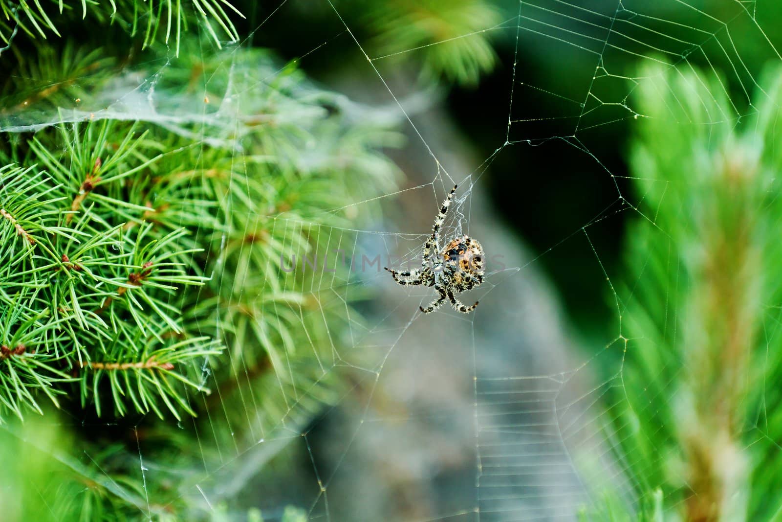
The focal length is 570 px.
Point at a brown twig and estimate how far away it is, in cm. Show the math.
Position in the image: (128, 365)
Edge pixels: (81, 365), (173, 365)
Size in the image = 173 − 81 = 92 px
True size ≈ 2.4 cm
Distance from the camera = focal length × true size ÷ size in the image = 570 × 2.4 ÷ 92 = 14.9 cm
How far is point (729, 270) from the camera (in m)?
0.112
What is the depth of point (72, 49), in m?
0.164
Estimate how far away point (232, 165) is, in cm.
17.5
